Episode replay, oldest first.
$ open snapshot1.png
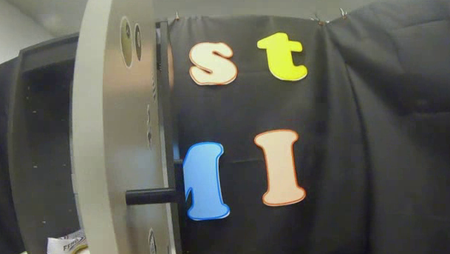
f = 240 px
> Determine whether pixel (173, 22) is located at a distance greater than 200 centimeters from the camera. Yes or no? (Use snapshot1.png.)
no
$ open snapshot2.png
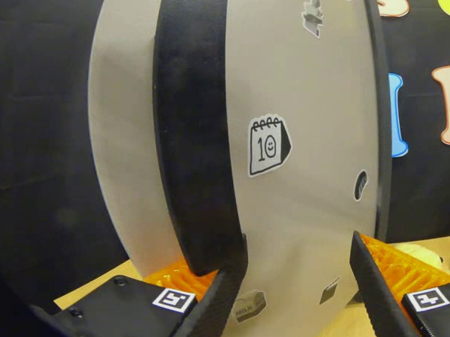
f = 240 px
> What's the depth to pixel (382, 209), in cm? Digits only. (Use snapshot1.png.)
65.3
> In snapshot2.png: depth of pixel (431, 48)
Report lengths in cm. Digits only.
44.9
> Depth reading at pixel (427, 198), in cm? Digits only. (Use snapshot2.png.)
57.4
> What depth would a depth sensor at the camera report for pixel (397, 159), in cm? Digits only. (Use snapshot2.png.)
60.1
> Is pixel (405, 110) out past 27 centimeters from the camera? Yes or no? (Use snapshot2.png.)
yes
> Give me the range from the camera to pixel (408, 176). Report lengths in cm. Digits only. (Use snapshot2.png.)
59.6
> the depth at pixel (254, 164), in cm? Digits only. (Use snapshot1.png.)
81.9
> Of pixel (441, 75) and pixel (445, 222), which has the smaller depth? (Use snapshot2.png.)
pixel (441, 75)
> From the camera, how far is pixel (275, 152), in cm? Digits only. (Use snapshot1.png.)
82.9
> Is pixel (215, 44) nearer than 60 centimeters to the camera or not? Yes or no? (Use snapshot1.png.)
no
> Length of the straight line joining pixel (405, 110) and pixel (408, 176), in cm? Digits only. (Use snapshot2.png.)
24.9
